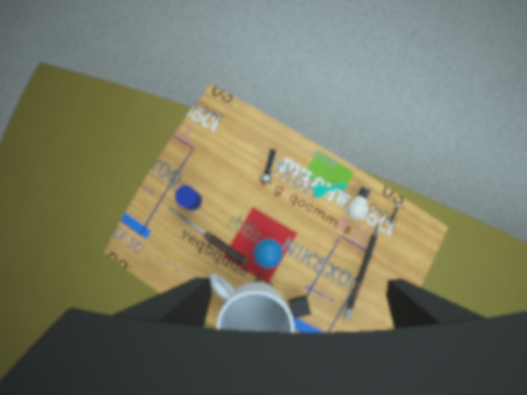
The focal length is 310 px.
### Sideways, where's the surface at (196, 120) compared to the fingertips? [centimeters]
15.6 centimetres left

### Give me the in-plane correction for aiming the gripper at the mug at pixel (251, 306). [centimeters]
6.7 centimetres left; 18.6 centimetres down

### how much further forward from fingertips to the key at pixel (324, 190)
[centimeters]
32.5 centimetres

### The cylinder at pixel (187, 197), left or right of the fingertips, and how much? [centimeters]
14.3 centimetres left

